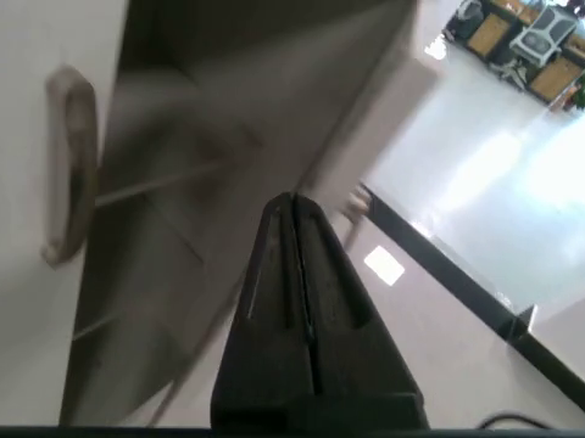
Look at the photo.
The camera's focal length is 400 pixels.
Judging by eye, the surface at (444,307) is 4.1 ft from the camera.
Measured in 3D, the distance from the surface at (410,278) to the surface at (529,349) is 1.3 ft.
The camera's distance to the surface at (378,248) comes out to 4.3 ft.
